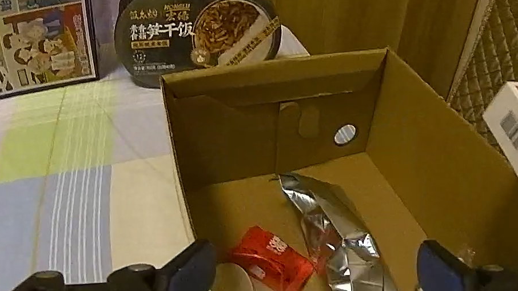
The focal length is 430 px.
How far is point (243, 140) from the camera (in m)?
0.390
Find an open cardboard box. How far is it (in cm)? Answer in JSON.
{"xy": [441, 146], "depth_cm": 35.1}
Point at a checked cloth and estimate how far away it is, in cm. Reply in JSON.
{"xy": [12, 180], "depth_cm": 37.1}
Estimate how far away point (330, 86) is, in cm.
38.8
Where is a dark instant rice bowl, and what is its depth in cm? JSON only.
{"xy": [200, 32], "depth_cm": 50.6}
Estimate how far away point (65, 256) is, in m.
0.322
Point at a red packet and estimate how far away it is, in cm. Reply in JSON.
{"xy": [272, 263], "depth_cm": 32.6}
